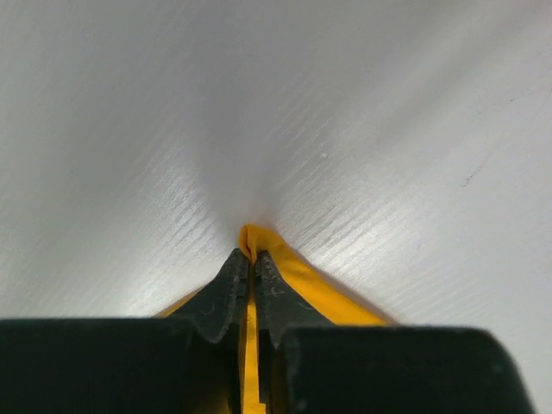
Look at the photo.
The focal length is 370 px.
i need the depth for pixel (402, 317)
approximately 6.6 inches
i need the depth for pixel (277, 122)
approximately 4.8 inches
i need the depth for pixel (187, 64)
approximately 4.4 inches
i need the depth for pixel (278, 40)
approximately 4.3 inches
i need the depth for pixel (12, 51)
approximately 4.3 inches
i need the depth for pixel (167, 141)
approximately 4.9 inches
Tell me how far into the scene pixel (448, 28) sits, measured from the camera.
approximately 4.3 inches
If I drew a straight line from pixel (277, 122) to pixel (278, 40), how long would it be?
approximately 1.0 inches
